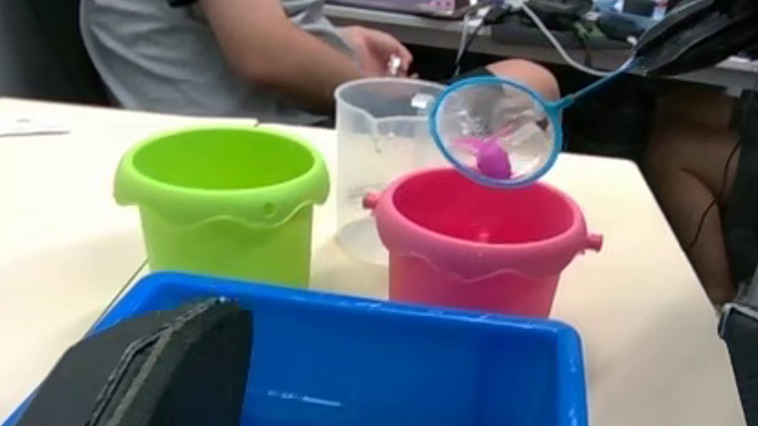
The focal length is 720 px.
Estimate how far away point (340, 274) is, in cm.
49.3
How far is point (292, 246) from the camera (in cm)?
40.8
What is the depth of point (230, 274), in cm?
40.5
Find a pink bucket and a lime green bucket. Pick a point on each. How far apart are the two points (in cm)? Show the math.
Pink bucket: pixel (483, 248), depth ≈ 35.6 cm
Lime green bucket: pixel (226, 197), depth ≈ 38.0 cm
Gap across the image ≈ 13.8 cm
Depth gap = 38.0 − 35.6 = 2.4 cm
Total distance = √(gap across the image² + depth gap²) = √(13.8² + 2.4²) = 14.0 cm
